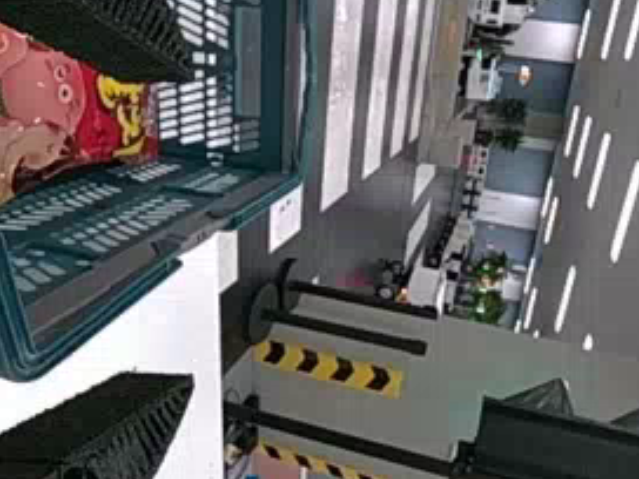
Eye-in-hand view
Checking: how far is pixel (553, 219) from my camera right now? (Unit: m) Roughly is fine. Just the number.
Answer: 11.32
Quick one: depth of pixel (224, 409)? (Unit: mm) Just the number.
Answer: 1916
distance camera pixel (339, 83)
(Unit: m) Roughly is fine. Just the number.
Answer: 3.21
